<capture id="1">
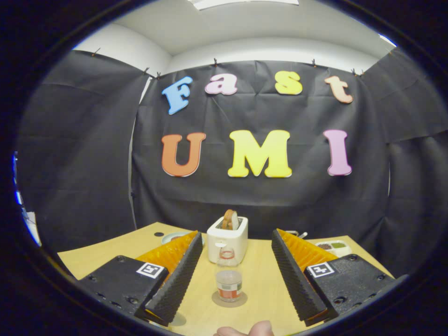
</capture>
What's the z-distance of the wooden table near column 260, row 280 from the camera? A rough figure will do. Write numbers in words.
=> Three hundred thirty-eight millimetres
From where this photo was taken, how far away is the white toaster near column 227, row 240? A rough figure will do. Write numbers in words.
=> Four hundred thirty-three millimetres
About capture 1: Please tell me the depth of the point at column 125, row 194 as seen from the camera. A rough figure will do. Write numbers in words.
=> Nine hundred eighty millimetres
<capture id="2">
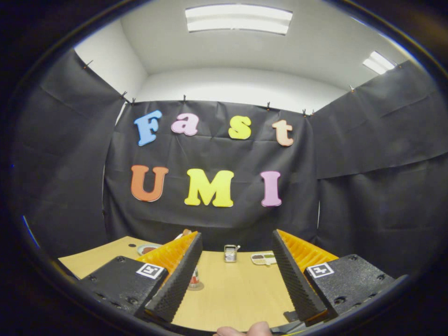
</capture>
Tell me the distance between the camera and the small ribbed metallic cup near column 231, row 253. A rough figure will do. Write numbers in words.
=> Seven hundred forty millimetres
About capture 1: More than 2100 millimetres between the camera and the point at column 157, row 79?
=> No
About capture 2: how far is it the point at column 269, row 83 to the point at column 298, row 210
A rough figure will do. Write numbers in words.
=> One thousand seven hundred ten millimetres
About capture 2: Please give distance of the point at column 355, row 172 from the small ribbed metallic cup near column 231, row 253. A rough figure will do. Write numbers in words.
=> One thousand four millimetres
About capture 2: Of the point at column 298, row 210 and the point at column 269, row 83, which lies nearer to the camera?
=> The point at column 298, row 210
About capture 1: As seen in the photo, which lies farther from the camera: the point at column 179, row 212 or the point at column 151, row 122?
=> The point at column 151, row 122
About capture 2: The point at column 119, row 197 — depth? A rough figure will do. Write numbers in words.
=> One thousand forty-two millimetres
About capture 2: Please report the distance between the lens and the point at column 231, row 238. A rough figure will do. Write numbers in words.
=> Nine hundred sixty-one millimetres
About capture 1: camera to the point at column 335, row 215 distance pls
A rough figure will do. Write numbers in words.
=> Six hundred twenty millimetres
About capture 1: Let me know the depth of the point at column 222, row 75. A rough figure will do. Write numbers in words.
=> Nine hundred ninety-nine millimetres
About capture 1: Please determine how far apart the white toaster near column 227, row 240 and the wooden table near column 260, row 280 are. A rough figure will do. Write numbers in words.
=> One hundred ninety millimetres
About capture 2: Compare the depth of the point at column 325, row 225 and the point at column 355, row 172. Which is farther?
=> The point at column 325, row 225
